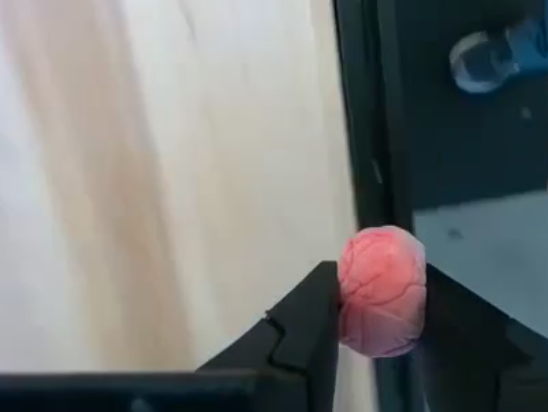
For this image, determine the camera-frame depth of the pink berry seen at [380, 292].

about 9 cm

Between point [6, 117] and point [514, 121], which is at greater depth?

point [514, 121]

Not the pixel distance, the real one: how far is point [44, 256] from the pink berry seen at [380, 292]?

about 12 cm

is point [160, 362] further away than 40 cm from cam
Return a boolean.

false

